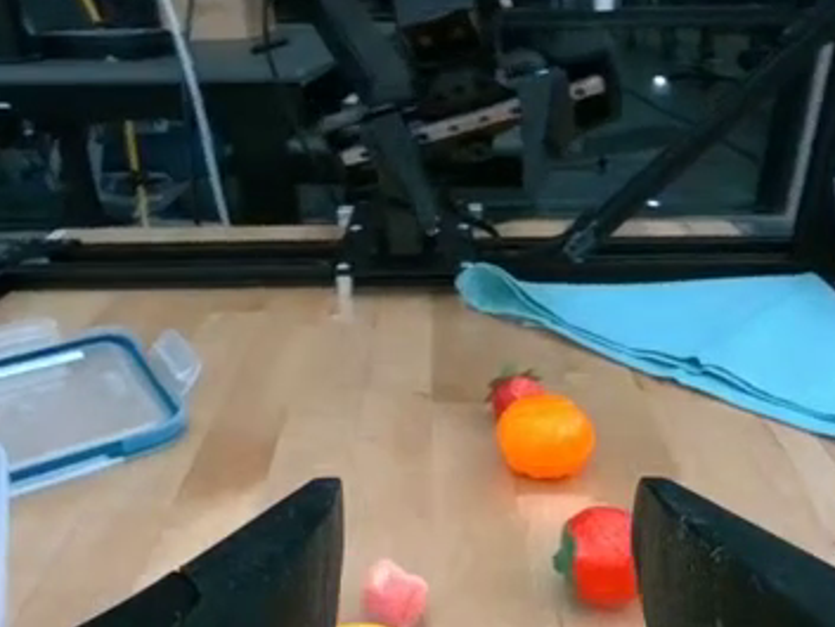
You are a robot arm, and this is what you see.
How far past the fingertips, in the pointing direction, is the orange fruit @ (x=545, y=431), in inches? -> 11.4 in in the pointing direction.
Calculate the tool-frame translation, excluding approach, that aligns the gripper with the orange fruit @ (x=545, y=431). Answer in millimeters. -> Shift 55 mm to the right and 112 mm down.
